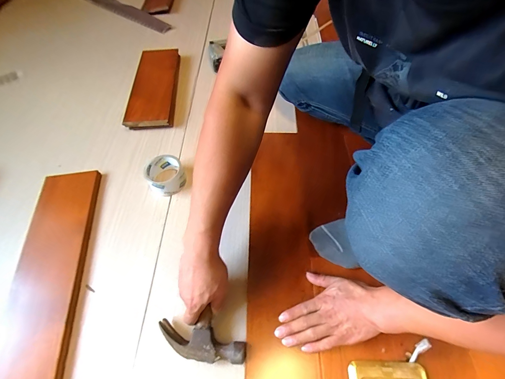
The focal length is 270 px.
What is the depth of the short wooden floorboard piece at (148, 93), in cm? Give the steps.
Edge pixels: (155, 49), (147, 128)
True span ≈ 25.3 cm
Span in pixels = sqrt((155 - 147)^2 + (128 - 49)^2) = 79 px
Depth = focal length * true span / span in pixels = 270 * 25.3 / 79 = 86.5 cm
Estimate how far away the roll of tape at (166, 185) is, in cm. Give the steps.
Edge pixels: (143, 175), (186, 175)
True span ≈ 10.3 cm
Span in pixels = 186 - 143 = 43 px
Depth = focal length * true span / span in pixels = 270 * 10.3 / 43 = 64.7 cm
